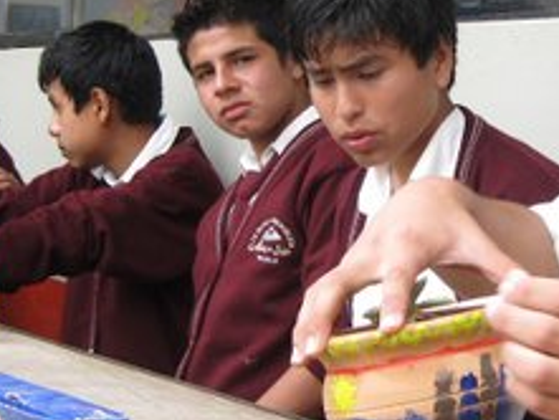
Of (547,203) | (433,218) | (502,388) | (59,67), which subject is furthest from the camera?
(59,67)

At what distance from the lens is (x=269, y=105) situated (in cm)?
287

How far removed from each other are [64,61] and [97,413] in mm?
1961

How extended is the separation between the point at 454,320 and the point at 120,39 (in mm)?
2316

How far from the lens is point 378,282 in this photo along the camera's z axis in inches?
54.7

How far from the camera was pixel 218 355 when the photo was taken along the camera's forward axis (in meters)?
2.57

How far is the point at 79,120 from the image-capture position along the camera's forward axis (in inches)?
134

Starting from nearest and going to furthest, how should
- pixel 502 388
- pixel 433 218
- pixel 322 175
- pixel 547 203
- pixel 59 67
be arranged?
pixel 502 388 → pixel 433 218 → pixel 547 203 → pixel 322 175 → pixel 59 67

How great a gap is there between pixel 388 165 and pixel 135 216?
0.99 meters

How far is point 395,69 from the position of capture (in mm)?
2125

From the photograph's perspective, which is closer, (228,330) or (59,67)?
(228,330)

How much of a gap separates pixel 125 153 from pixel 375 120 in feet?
4.65

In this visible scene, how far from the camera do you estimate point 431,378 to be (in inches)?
46.9

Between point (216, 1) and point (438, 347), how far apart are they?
1.80 meters

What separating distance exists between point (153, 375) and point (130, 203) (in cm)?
109

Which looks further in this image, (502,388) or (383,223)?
(383,223)

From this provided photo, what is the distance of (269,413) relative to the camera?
1.74 metres

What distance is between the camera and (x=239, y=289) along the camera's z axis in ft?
8.35

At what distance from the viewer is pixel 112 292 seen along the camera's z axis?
3.24 meters

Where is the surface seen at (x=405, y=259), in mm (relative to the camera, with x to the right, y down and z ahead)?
(116, 45, 1348)

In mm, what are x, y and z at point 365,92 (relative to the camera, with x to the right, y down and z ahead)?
(124, -168, 2126)

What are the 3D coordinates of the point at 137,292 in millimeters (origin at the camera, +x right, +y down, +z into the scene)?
(-304, 178, 3228)

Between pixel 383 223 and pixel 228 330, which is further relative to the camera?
pixel 228 330
